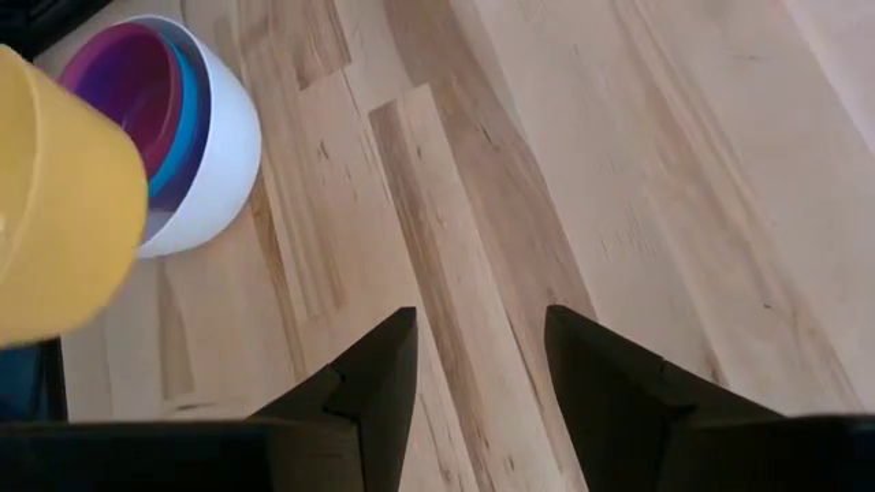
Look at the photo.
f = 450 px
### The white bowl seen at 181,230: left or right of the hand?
For the white bowl seen at 181,230, it's left.

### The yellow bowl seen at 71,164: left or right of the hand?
For the yellow bowl seen at 71,164, it's left.

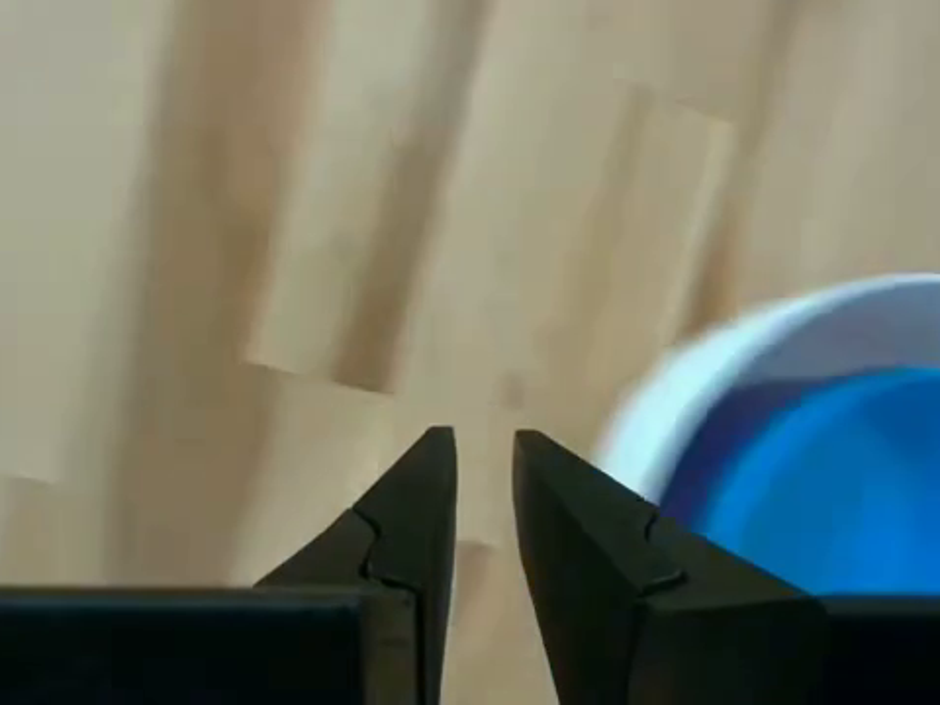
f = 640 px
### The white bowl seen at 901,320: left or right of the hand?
For the white bowl seen at 901,320, it's right.

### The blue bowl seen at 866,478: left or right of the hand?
For the blue bowl seen at 866,478, it's right.

